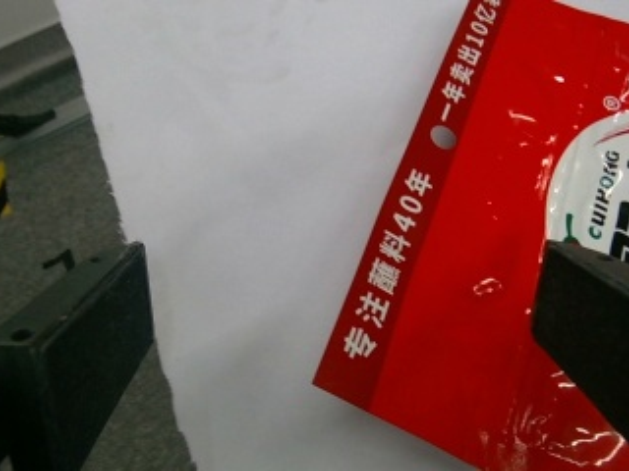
**Question:** Say the depth of the red seasoning pouch at (508, 256). (in centimetres) Digits only.
**Answer:** 11.5

**Question:** Say the depth of point (543, 203). (in centimetres) Digits only.
**Answer:** 12.3

**Question:** Say the depth of point (144, 110). (in centimetres) Digits only.
**Answer:** 17.9

**Question:** Say the depth of point (343, 409). (in centimetres) Digits only.
**Answer:** 11.4

**Question:** Say the depth of point (346, 205). (in centimetres) Digits only.
**Answer:** 14.3

